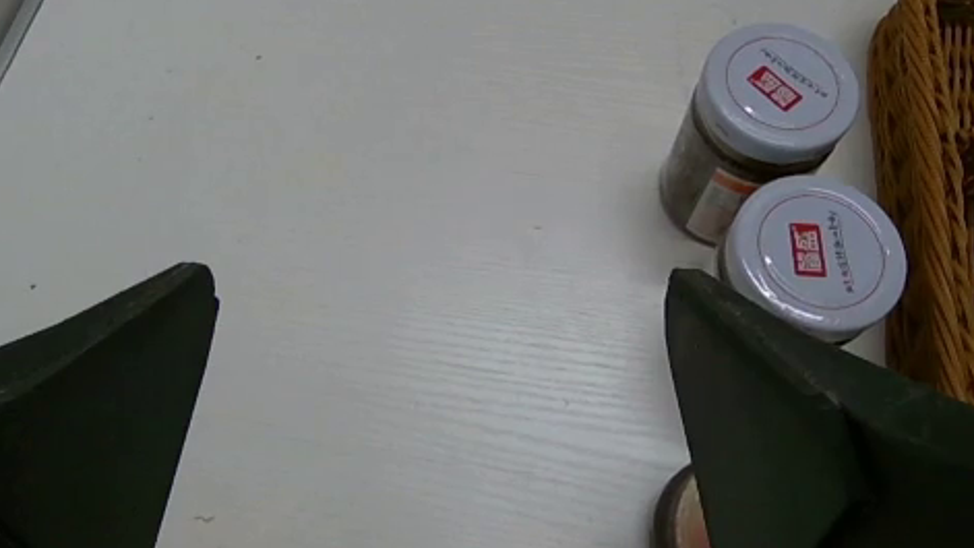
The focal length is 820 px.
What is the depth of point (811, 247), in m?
0.287
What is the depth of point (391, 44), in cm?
45.2
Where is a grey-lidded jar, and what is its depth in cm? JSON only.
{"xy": [776, 98], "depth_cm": 31.6}
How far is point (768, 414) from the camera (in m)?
0.098
